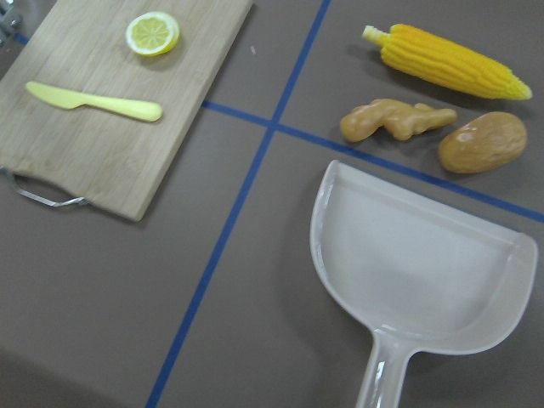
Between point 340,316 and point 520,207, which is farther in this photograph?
point 520,207

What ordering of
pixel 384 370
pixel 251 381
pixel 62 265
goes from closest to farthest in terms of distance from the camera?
pixel 384 370, pixel 251 381, pixel 62 265

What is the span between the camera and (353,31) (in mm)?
521

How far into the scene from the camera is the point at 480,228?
436 millimetres

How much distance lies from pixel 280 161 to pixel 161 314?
214mm

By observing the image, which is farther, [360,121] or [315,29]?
[315,29]

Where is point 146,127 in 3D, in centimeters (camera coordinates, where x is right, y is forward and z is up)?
(-14.7, 46.2, 9.3)

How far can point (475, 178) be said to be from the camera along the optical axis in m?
0.460

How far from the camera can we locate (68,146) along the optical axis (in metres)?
0.455

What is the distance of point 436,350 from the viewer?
1.140 feet

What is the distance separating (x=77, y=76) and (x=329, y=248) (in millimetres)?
367

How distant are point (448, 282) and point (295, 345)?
0.176 meters

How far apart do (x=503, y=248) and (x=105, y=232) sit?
43.8 cm

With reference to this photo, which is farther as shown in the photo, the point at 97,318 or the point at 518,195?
the point at 518,195

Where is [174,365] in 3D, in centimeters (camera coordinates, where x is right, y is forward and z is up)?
(-9.8, 39.8, -16.0)

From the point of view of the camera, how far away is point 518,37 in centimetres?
51.7

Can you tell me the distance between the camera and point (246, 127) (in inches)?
18.86

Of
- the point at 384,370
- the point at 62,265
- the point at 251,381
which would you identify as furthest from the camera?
the point at 62,265

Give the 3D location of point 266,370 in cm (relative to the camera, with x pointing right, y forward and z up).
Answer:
(-0.6, 39.6, -16.4)

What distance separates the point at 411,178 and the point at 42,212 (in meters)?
0.424

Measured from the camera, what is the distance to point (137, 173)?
1.462 ft

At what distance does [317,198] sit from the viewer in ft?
1.385

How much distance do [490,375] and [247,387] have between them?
24.3 cm
